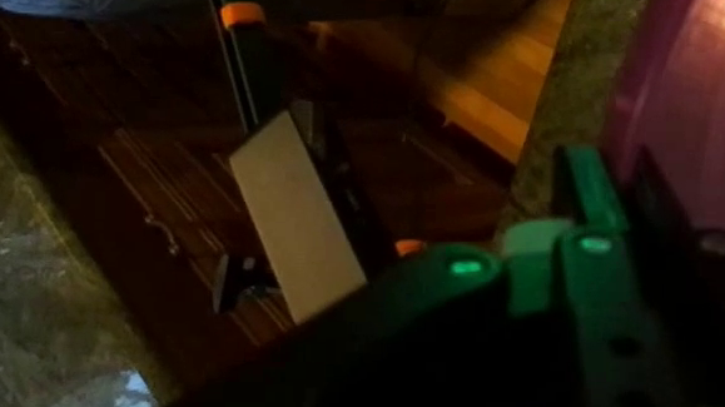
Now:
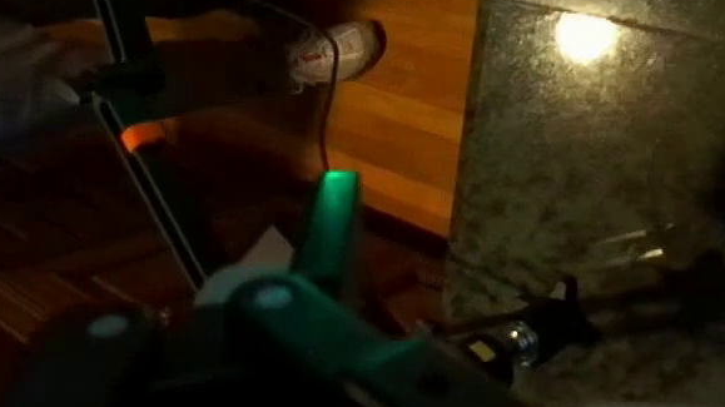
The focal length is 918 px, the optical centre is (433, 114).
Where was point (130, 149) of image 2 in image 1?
[226, 25]
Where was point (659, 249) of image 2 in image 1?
hidden
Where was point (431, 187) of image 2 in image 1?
hidden
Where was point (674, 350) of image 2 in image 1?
hidden
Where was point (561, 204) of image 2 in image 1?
hidden
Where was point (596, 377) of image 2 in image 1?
hidden
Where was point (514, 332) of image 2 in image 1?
hidden
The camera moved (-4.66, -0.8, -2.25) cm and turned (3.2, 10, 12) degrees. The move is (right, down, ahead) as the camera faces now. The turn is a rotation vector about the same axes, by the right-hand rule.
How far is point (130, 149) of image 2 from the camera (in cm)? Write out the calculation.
Same point in image 1: (226, 25)
Lens distortion: small
Without the rotation = (226, 25) rotated by (-3.2, -10, -12) degrees = (41, 137)
Disparity in x = 41 - 130 = -89 px
Pixels from centre = 41 - 433 = -392 px
Depth = (focal length · move right - pixels from centre · move ahead) / disparity = (918 · (-4.66) - (-392) · (-2.25)) / (-89) = (-4277.88 - 882) / (-89) = -5159.88 / (-89) = 58.0 cm
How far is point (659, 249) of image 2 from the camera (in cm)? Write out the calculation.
Same point in image 1: hidden, so can't triangulate
Depth by eye ≈ 47.9 cm
